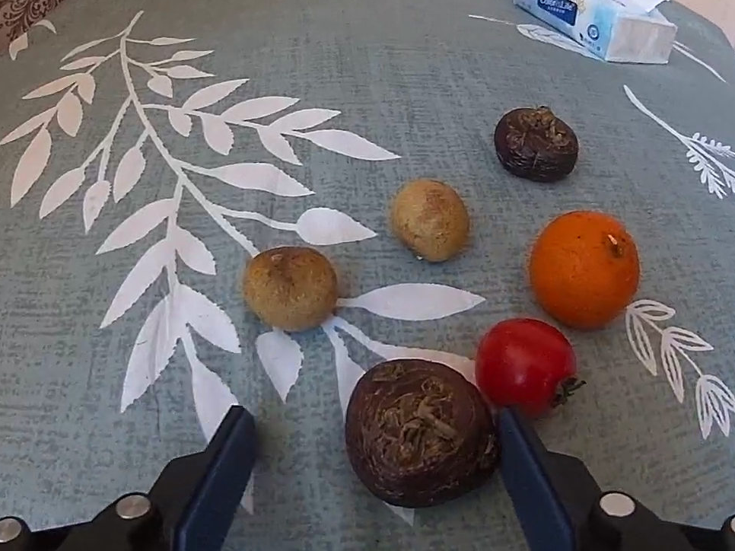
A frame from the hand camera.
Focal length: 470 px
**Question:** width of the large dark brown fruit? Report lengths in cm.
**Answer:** 3.7 cm.

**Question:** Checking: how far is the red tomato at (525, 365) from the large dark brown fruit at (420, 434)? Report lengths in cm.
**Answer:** 3.5 cm.

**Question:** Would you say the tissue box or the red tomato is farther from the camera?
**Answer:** The tissue box.

